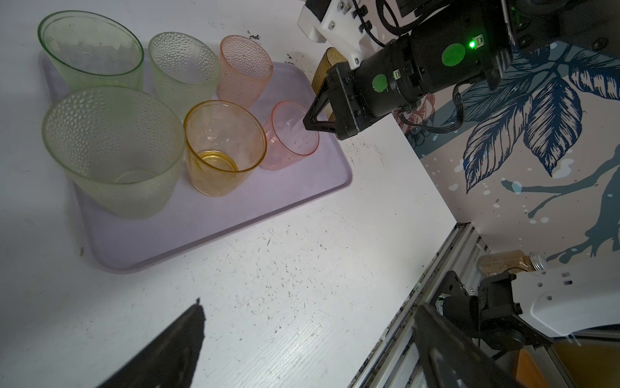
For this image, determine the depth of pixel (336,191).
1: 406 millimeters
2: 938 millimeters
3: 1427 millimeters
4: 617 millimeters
1
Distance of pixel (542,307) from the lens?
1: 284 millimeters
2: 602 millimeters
1
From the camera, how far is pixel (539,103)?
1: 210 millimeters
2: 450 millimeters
2
